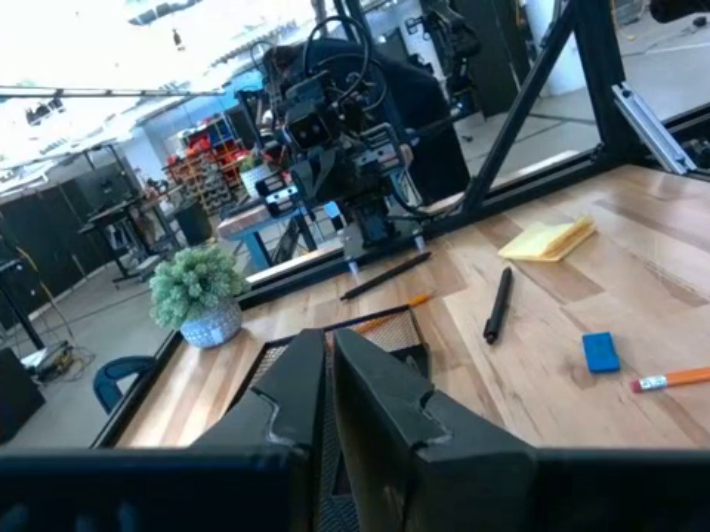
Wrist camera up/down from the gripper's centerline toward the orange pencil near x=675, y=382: down
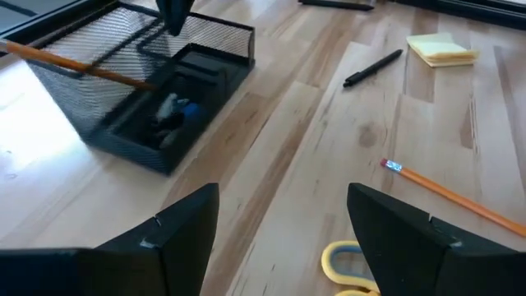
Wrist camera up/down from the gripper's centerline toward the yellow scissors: down
